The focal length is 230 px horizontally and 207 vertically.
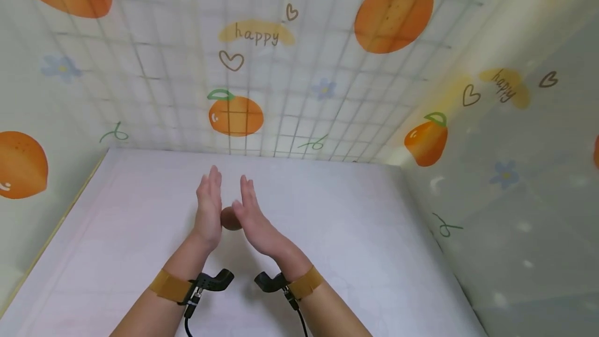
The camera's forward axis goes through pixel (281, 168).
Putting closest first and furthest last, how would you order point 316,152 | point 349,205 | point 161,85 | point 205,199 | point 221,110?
point 205,199 → point 161,85 → point 221,110 → point 349,205 → point 316,152

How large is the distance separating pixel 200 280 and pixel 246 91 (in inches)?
19.09

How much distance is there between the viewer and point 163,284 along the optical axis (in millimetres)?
348

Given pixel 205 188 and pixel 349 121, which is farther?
pixel 349 121

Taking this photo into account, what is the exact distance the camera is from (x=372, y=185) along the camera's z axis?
0.801 meters

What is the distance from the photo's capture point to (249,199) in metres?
0.462

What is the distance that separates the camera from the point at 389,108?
65.7 centimetres

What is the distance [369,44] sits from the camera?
1.667 ft

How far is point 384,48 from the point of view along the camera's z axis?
516 millimetres

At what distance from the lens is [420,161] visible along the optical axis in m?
0.740

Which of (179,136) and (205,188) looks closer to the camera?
(205,188)

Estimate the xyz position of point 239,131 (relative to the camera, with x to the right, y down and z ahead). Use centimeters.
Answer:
(-13.3, -13.0, 72.8)

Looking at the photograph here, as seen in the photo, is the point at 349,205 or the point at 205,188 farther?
the point at 349,205

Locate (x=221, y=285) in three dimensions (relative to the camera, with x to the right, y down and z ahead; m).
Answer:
(-0.102, 0.217, 0.389)

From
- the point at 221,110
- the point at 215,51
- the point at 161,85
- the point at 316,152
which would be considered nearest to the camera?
the point at 215,51

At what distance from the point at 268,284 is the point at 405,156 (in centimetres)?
65.7

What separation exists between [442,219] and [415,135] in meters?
0.293

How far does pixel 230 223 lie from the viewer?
1.509 ft

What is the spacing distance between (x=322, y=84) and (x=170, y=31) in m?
0.358

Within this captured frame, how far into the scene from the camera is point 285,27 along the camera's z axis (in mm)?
485

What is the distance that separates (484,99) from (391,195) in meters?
0.385

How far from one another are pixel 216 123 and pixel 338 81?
367 mm

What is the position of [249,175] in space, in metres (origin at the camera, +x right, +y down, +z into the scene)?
(-0.103, 0.021, 0.745)
